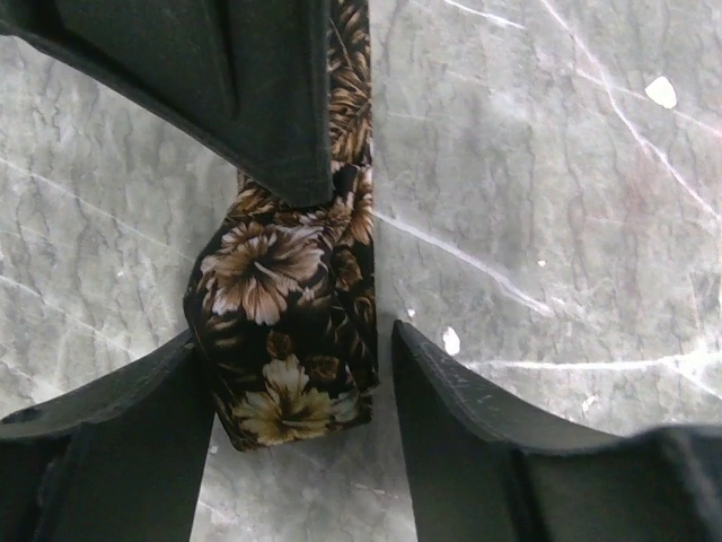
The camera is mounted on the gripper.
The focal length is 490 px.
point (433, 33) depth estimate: 163 mm.
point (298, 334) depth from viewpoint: 108 mm.
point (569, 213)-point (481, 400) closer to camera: Point (481, 400).
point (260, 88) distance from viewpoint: 103 mm.
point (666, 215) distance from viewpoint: 162 mm.
